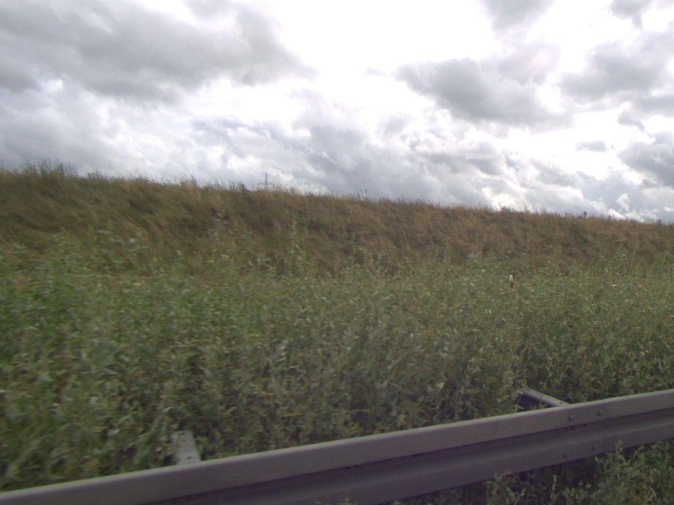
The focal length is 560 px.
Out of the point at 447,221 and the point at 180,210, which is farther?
the point at 447,221

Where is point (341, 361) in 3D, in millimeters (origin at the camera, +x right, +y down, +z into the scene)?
(27, 521, 2788)

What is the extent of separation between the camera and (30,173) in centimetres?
2418

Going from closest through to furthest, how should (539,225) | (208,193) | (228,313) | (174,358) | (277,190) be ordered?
1. (174,358)
2. (228,313)
3. (208,193)
4. (277,190)
5. (539,225)

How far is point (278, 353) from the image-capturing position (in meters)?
2.47

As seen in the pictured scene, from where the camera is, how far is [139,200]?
24.6 m

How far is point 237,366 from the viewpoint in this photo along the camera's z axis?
2638mm

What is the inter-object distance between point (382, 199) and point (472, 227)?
18.1ft

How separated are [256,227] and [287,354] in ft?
75.4

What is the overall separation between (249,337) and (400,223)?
26502 mm

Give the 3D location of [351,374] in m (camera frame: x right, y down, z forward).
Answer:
(0.07, 0.54, 2.55)

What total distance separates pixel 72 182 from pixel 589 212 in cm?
3284

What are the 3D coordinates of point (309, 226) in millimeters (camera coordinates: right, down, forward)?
(-1219, -1168, 26612)

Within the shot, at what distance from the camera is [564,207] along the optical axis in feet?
124

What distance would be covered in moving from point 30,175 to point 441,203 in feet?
67.8

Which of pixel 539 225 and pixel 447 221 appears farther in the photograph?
pixel 539 225

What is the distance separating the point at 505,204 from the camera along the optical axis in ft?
119

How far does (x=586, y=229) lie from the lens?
1429 inches

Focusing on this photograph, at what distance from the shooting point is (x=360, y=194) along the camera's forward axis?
31162mm

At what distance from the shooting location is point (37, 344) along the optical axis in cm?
232

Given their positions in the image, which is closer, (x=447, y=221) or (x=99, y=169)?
(x=99, y=169)

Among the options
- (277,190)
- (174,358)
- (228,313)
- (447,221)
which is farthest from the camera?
(447,221)

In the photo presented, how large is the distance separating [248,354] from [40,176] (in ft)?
80.1
